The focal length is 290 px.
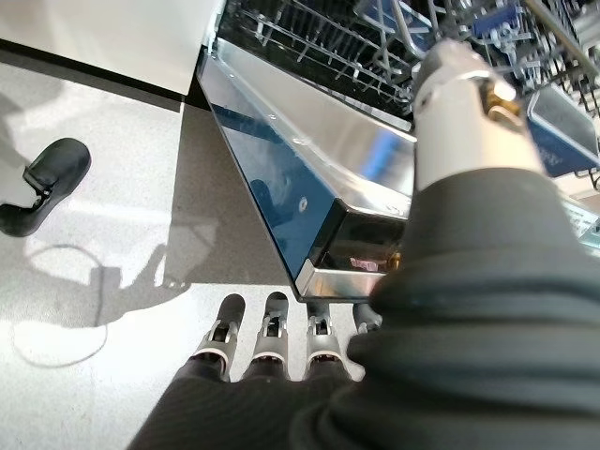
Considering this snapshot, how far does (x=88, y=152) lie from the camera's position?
0.453m

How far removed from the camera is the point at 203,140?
55.6 centimetres

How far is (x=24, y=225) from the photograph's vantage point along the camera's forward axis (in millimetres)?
400

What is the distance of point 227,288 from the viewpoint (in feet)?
1.761
